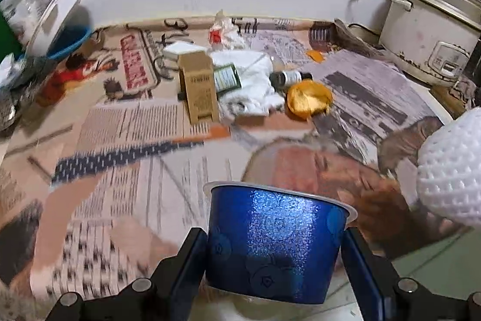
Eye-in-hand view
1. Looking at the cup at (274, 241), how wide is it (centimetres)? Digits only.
5.4
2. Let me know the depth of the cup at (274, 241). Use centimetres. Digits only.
9.5
